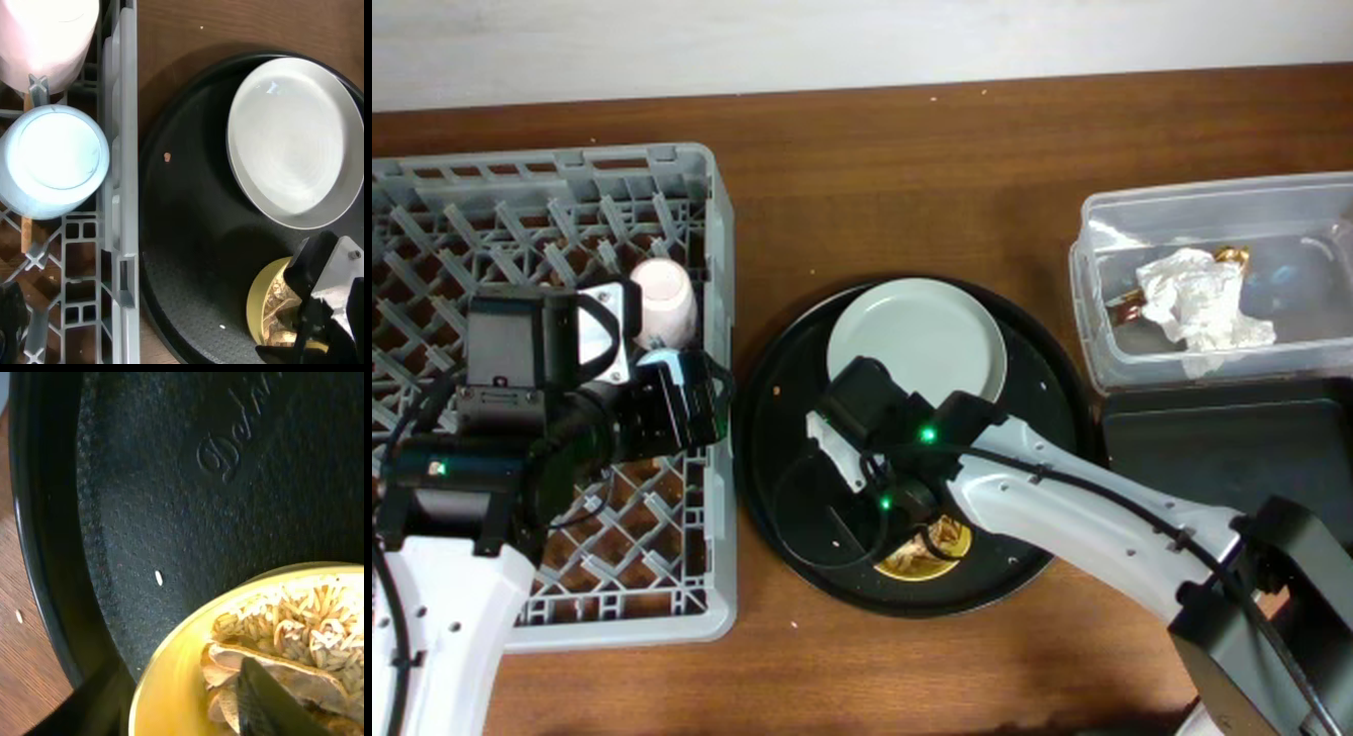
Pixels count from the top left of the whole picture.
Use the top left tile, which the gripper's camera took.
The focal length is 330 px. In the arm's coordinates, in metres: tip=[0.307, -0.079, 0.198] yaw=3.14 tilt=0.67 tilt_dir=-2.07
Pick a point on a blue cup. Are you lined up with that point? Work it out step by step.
Blue cup: pixel (50, 162)
Where the gripper would land if lowered vertically: (120, 258)
Gap right in the image: about -0.043 m
Gap up in the image: about 0.054 m
Image right, in the arm's axes = (cos(yaw), sin(yaw)) = (cos(3.14), sin(3.14)) = (-1.000, 0.002)
Image up, in the arm's axes = (-sin(yaw), cos(yaw)) = (-0.002, -1.000)
Move = gap right * image right + gap up * image up = -0.043 * (-1.000, 0.002) + 0.054 * (-0.002, -1.000) = (0.043, -0.054) m
Goal = tip + move = (0.307, -0.079) + (0.043, -0.054) = (0.350, -0.133) m
Length of the move = sqrt(0.043^2 + (-0.054)^2) = 0.069 m
Lined up (within 0.02 m)? 0.069 >= 0.02, so no
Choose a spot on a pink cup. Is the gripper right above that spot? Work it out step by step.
Pink cup: pixel (36, 35)
Where the gripper would land if lowered vertically: (120, 258)
Gap right in the image: about -0.055 m
Gap up in the image: about 0.130 m
Image right, in the arm's axes = (cos(yaw), sin(yaw)) = (cos(3.14), sin(3.14)) = (-1.000, 0.002)
Image up, in the arm's axes = (-sin(yaw), cos(yaw)) = (-0.002, -1.000)
Move = gap right * image right + gap up * image up = -0.055 * (-1.000, 0.002) + 0.130 * (-0.002, -1.000) = (0.055, -0.130) m
Goal = tip + move = (0.307, -0.079) + (0.055, -0.130) = (0.362, -0.209) m
Length of the move = sqrt(0.055^2 + (-0.130)^2) = 0.141 m
Lined up (within 0.02 m)? 0.141 >= 0.02, so no
